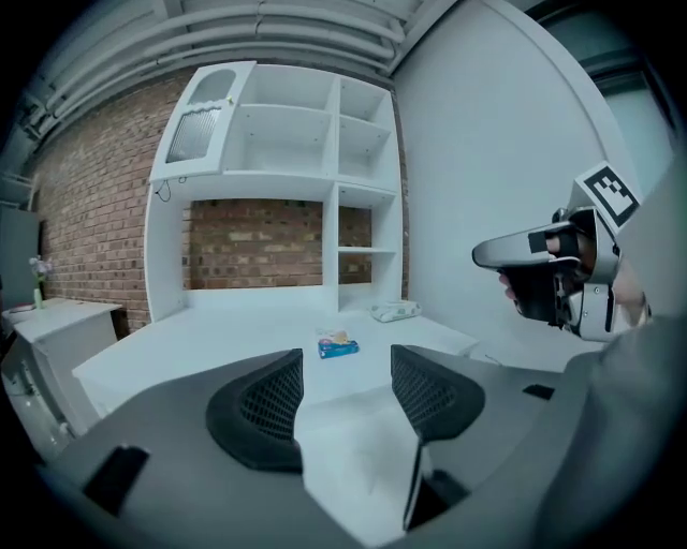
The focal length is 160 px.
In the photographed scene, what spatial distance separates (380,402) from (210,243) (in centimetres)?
89.5

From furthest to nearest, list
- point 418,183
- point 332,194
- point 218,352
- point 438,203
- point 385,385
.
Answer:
point 418,183 > point 438,203 > point 332,194 > point 218,352 > point 385,385

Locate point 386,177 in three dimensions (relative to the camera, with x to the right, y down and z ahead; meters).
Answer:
(0.197, -0.444, 0.676)

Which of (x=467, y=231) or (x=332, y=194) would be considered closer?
(x=332, y=194)

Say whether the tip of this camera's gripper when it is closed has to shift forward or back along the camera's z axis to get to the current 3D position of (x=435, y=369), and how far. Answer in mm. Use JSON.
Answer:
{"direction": "back", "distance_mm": 52}

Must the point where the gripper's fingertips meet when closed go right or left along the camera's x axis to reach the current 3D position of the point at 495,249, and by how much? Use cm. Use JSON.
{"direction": "right", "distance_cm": 13.4}

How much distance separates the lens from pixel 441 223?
0.789 meters

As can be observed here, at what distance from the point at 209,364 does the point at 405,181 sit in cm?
131.0

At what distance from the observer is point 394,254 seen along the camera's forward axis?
26.04 inches

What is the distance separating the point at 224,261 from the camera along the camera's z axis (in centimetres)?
67.9

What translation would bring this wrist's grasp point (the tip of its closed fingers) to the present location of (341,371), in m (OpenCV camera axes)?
(-0.013, 0.135, 0.170)

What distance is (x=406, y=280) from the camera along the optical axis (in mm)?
1047

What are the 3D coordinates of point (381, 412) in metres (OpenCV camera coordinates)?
(0.057, 0.216, 0.200)

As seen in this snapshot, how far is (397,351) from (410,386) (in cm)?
2.1

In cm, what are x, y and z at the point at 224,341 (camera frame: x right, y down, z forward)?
(-31.1, 17.9, 34.6)

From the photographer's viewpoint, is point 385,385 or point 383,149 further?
point 383,149

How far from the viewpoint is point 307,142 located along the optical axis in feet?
2.184

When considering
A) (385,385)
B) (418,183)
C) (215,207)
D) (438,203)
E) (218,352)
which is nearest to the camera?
(385,385)

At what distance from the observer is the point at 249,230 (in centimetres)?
70.6

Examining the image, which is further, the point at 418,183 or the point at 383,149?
the point at 418,183

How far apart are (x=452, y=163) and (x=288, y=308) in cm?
108.5

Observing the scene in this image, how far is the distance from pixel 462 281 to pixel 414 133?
1.019 m

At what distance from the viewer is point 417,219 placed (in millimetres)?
958

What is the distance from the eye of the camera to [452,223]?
0.729 meters

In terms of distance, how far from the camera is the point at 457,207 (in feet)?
2.259

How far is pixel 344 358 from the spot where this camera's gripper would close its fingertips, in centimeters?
24.7

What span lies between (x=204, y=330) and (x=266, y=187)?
54.8 cm
